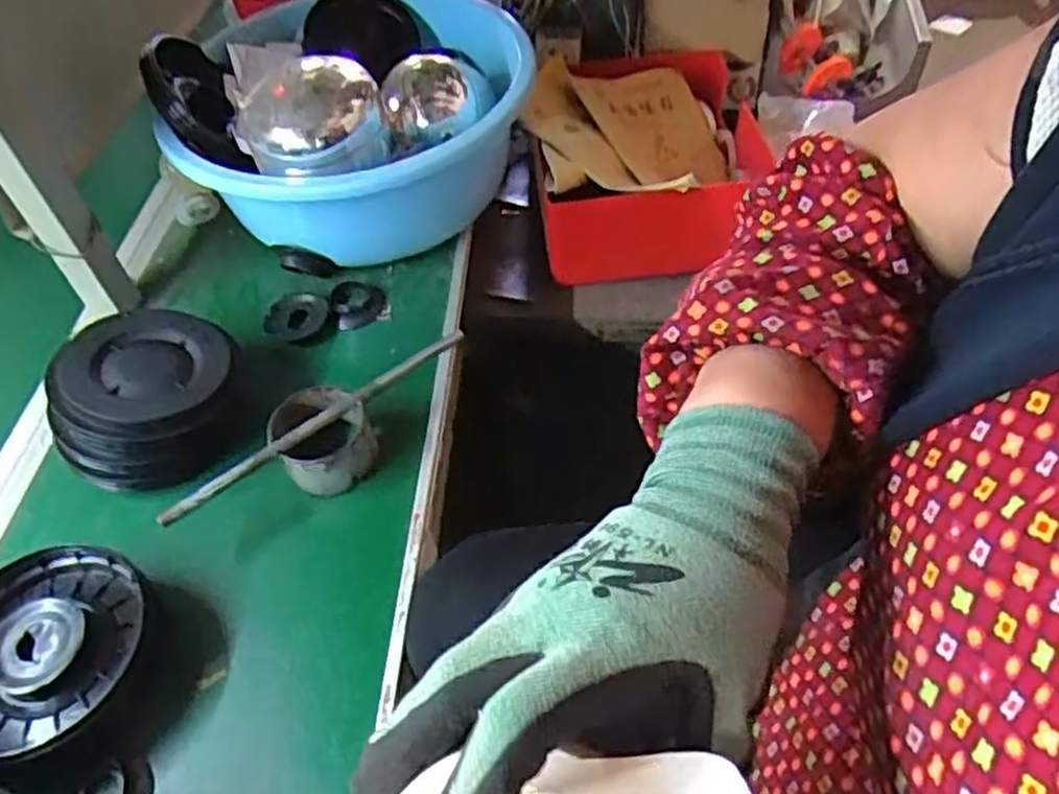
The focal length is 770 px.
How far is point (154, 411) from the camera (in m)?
0.638
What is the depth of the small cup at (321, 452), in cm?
64.8
